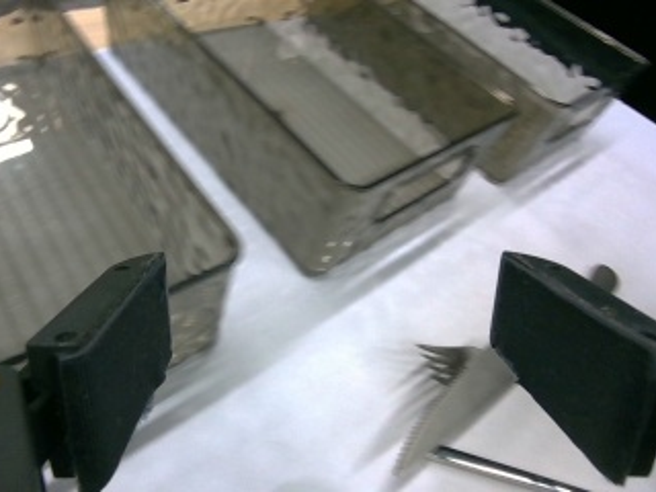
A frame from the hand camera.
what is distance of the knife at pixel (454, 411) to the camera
Looks like 21.2 centimeters.
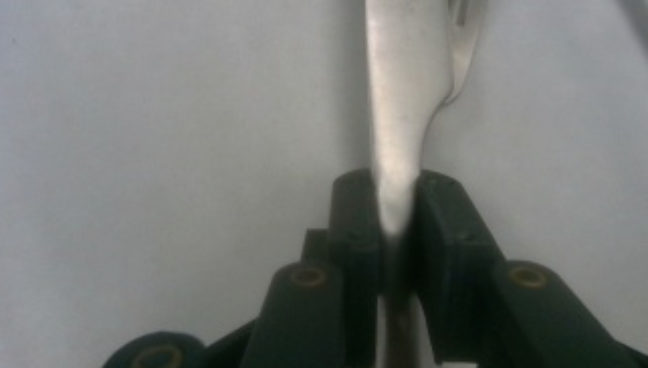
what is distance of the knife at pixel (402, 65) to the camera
Looks like 9.0 centimeters.
